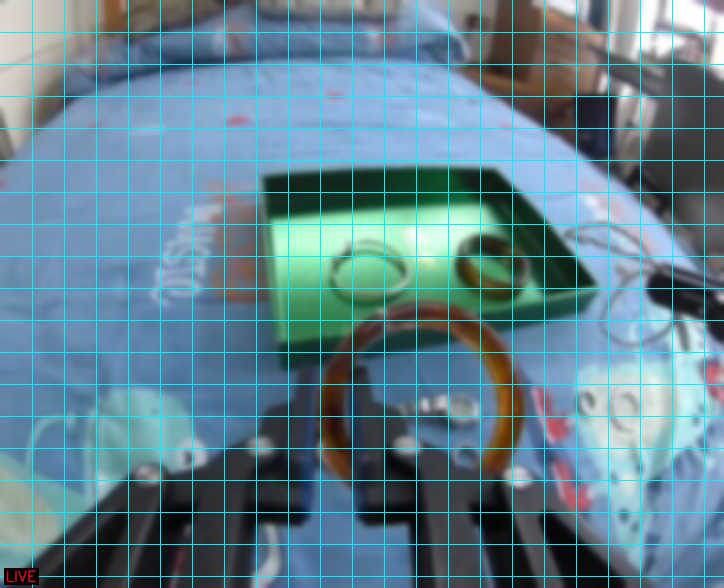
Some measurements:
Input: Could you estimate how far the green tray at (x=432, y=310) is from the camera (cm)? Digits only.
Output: 12.6
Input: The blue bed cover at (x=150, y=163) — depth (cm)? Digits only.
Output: 44.7
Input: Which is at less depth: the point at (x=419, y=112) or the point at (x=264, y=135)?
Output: point at (x=264, y=135)
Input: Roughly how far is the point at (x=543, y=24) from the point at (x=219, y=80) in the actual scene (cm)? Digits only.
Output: 148.9
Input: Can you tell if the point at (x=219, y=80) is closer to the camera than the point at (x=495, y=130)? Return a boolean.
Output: False
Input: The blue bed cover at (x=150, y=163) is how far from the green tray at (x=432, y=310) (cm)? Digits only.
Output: 50.9
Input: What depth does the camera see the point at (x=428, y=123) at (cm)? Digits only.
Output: 63.2
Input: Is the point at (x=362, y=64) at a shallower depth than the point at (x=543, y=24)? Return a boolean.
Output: True
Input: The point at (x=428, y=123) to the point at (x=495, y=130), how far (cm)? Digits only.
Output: 15.4
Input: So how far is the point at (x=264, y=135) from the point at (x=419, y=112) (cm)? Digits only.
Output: 34.3
